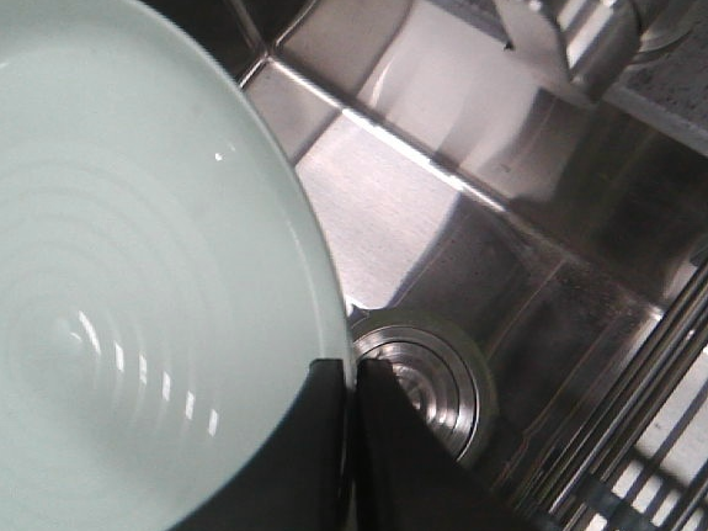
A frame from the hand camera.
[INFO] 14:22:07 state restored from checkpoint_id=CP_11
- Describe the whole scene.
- A dark gripper holds a pale green plate, which fills the left side of the view. Behind it is a stainless steel sink with a round drain, and metal rack bars run along the lower right.
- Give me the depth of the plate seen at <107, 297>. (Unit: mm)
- It's roughly 153 mm from the lens.
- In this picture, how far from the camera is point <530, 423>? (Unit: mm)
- 424 mm.
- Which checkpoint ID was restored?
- CP_11
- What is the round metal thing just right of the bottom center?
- It is a sink drain.
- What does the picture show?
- A gripper is holding a pale plate over a stainless steel sink.
